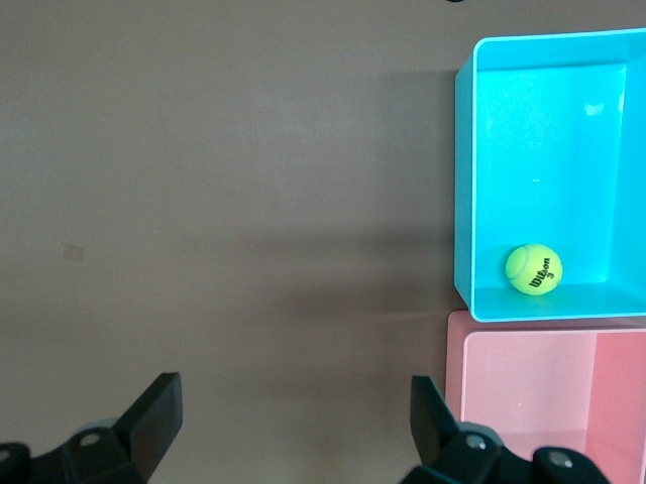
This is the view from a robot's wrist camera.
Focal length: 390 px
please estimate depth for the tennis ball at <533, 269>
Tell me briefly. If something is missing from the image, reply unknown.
Looks like 49.8 cm.

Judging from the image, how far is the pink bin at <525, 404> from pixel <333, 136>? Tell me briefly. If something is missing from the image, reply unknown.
About 49.2 cm apart.

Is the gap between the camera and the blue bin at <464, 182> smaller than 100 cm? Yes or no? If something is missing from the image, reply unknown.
yes

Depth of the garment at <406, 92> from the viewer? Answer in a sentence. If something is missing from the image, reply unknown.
unknown

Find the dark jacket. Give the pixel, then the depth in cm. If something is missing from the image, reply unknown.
unknown

